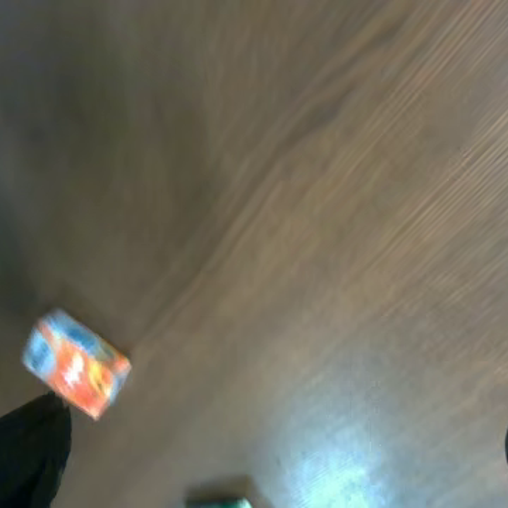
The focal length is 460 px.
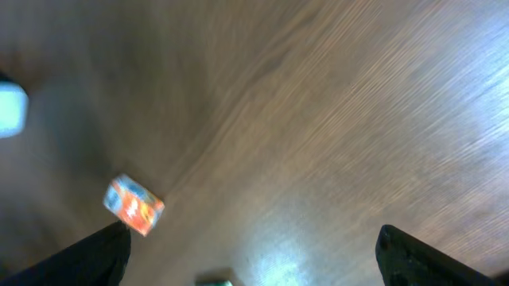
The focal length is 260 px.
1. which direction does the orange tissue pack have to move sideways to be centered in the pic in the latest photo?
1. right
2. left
1
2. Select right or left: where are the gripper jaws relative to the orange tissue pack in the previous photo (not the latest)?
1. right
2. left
1
